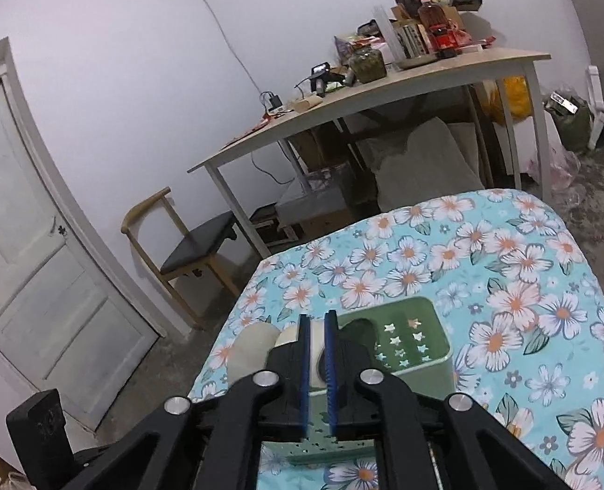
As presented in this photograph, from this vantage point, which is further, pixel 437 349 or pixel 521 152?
pixel 521 152

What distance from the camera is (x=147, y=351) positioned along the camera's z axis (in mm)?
1499

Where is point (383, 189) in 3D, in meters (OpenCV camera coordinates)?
(0.330, -0.228, 1.127)

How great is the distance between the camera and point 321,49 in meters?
1.696

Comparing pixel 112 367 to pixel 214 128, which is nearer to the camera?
pixel 112 367

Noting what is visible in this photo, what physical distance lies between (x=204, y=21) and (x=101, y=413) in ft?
9.275

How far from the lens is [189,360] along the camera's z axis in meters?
1.278

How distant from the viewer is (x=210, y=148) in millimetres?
1728

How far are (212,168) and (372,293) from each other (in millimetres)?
888

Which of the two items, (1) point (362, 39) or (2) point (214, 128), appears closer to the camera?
(1) point (362, 39)

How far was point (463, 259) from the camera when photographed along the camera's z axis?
358mm

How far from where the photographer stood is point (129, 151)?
1.273 metres

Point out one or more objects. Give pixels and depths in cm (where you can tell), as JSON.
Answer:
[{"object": "white door", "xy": [14, 248]}, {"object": "holder", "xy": [411, 341], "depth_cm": 16.1}]

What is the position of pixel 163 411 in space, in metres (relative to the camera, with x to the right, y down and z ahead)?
(-0.038, 0.045, 0.062)

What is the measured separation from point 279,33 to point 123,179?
4.979 feet

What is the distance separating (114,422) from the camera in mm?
1076

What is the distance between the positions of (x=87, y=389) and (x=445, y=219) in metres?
1.794

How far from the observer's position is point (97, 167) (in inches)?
44.42
